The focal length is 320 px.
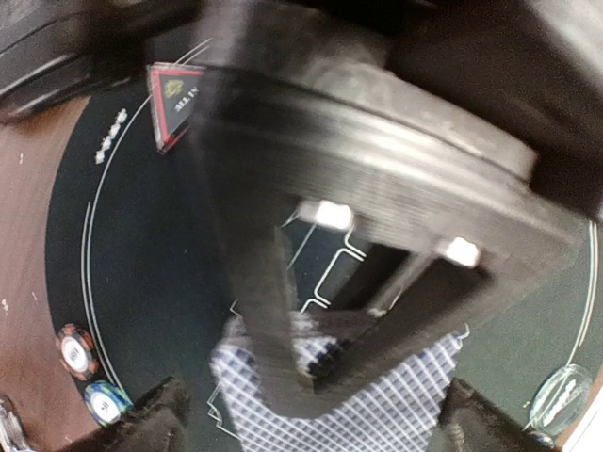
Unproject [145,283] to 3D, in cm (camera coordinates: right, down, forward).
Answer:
(-11.0, 3.3, 19.1)

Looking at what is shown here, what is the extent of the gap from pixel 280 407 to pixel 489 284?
0.06m

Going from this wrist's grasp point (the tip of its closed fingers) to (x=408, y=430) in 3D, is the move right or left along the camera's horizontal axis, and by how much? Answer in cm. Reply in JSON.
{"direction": "right", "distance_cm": 3.0}

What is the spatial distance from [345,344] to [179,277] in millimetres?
149

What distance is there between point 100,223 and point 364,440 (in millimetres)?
210

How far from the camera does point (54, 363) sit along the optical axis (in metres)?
0.20

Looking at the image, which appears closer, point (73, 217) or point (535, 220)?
point (535, 220)

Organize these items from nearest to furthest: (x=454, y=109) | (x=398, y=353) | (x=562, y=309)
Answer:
(x=454, y=109), (x=398, y=353), (x=562, y=309)

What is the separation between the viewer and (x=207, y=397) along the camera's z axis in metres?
0.19

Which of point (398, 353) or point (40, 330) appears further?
point (40, 330)

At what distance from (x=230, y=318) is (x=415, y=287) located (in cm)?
15.0

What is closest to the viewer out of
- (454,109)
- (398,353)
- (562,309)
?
(454,109)

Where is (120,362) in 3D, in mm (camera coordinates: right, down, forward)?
(-140, 94, 193)

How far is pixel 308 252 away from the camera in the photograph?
188 millimetres

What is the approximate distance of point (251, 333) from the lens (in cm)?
5.6

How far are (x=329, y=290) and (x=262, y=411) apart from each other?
0.373 feet

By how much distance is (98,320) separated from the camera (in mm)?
193

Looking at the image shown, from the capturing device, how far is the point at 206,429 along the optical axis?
19.2 cm

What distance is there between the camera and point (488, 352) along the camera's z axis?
0.18 m

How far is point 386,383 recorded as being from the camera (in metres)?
0.08

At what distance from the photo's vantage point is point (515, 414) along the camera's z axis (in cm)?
18.4

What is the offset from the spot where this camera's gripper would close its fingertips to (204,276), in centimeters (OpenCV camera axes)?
(-6.6, -2.7, 9.7)

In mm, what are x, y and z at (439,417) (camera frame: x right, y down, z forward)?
(44, 61, 89)

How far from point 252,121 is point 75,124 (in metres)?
0.25

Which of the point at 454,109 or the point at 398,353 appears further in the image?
the point at 398,353

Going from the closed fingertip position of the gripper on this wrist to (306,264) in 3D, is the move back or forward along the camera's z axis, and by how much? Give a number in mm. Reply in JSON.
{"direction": "forward", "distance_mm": 95}

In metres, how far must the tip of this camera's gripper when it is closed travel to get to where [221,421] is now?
0.14
